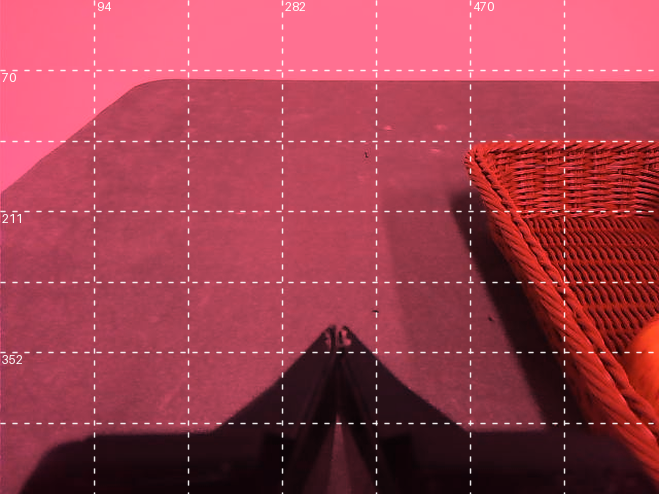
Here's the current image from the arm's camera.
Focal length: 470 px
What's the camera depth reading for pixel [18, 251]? 14.1 inches
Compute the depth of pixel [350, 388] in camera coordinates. 3.9 inches
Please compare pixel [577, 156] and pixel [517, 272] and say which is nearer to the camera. Pixel [517, 272]
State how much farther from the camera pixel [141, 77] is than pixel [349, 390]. 24.4 inches
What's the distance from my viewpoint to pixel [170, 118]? 23.4 inches
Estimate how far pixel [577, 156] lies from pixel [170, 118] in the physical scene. 18.4 inches
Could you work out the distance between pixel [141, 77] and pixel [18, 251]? 17.8 inches
